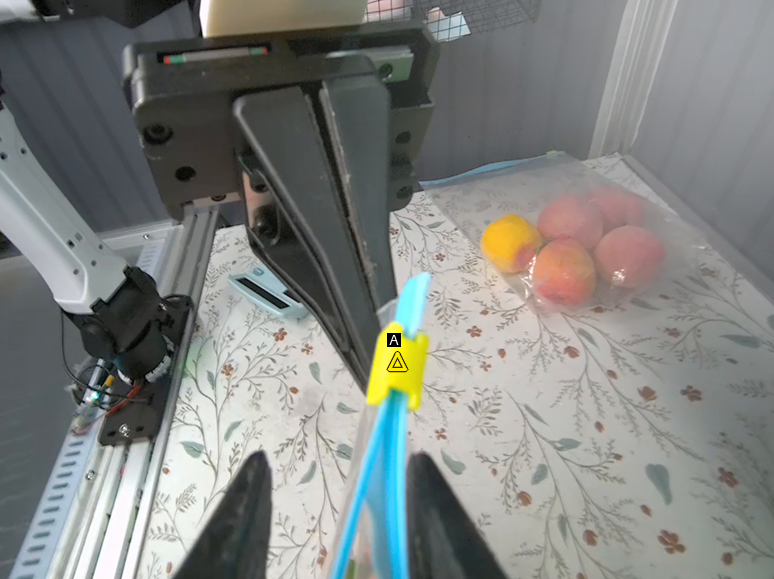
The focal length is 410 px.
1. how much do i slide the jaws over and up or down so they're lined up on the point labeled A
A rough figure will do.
0 inches right / 1 inch up
